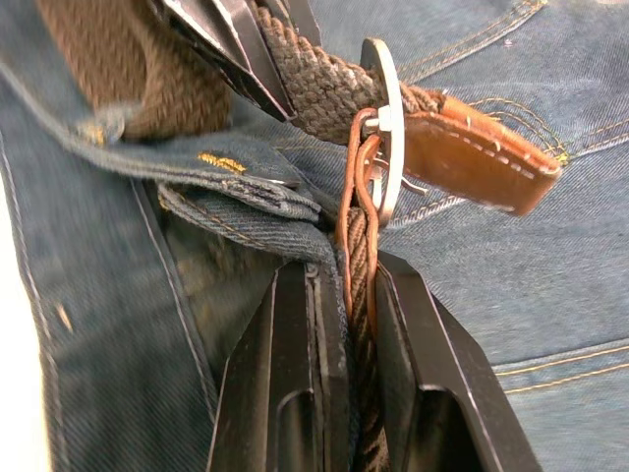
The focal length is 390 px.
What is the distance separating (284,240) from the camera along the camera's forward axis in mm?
85

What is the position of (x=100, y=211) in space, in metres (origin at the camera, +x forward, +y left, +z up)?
(0.145, 0.080, 0.007)

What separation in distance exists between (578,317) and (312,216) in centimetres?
12.8

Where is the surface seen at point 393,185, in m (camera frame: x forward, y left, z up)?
(0.084, -0.017, 0.010)

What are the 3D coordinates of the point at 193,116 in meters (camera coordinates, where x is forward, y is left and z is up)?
(0.135, 0.042, 0.040)

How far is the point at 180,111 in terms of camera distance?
0.433ft

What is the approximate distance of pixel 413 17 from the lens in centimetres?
22.5

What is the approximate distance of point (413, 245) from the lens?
0.522ft

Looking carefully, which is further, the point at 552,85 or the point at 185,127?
the point at 552,85

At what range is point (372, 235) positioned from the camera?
80 mm

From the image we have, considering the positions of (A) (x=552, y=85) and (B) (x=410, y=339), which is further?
(A) (x=552, y=85)

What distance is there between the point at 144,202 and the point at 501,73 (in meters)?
0.195

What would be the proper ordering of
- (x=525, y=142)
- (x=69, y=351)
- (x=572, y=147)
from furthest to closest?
1. (x=572, y=147)
2. (x=69, y=351)
3. (x=525, y=142)

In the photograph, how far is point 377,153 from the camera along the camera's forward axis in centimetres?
8.9

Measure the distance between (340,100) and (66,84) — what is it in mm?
127

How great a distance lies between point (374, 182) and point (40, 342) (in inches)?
4.60

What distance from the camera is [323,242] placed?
8.4 centimetres

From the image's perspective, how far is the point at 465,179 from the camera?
9.5 cm

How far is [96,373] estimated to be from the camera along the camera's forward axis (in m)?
0.120

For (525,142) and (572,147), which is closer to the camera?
(525,142)

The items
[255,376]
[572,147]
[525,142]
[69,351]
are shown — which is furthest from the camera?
[572,147]

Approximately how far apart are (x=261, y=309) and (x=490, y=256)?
4.68 inches

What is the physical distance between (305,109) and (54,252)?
102mm
